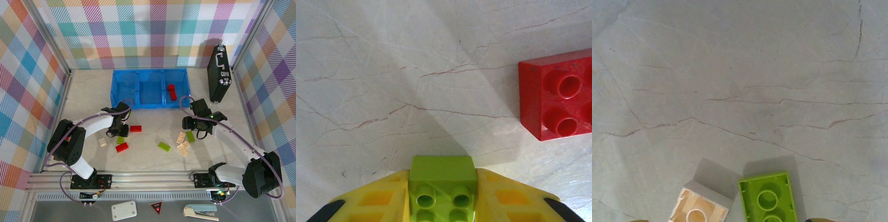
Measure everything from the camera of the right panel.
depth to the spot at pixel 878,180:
18.1 centimeters
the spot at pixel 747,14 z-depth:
19.3 centimeters
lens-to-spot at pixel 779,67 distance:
19.0 centimeters
